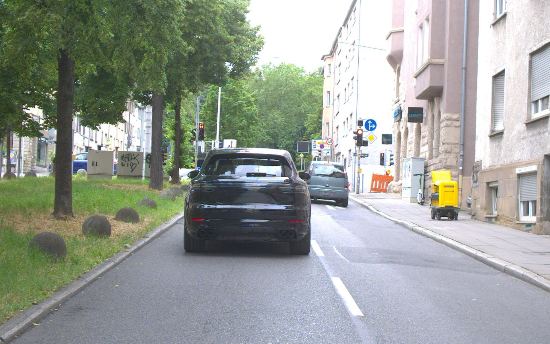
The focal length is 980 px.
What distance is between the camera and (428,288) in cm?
1262

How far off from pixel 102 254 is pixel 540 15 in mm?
14735

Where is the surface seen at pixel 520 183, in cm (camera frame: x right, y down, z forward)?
(625, 37, 2485)

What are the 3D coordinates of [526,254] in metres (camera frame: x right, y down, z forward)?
(4.65, 1.56, 18.03)

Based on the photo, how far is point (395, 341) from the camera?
27.8 feet

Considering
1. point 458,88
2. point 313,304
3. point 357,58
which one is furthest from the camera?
point 357,58

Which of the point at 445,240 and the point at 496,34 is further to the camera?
the point at 496,34

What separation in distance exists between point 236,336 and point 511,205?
61.3 ft

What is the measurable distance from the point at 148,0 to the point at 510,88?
1352 cm

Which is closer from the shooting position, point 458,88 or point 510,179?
point 510,179

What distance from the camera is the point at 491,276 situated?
15244mm

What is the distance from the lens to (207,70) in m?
39.2

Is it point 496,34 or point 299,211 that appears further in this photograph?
point 496,34

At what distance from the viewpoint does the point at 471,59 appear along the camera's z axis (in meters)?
34.8

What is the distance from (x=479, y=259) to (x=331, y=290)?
7.18 metres

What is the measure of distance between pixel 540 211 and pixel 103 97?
1672cm

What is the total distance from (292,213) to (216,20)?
1904 centimetres

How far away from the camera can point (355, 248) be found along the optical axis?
57.9ft

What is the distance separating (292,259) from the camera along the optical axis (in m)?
14.7

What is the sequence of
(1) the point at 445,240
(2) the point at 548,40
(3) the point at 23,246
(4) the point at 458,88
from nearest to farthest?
(3) the point at 23,246 → (1) the point at 445,240 → (2) the point at 548,40 → (4) the point at 458,88

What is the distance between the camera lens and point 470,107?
1367 inches

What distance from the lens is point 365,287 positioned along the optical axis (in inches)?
470

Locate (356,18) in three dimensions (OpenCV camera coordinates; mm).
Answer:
(6721, -11954, 78816)
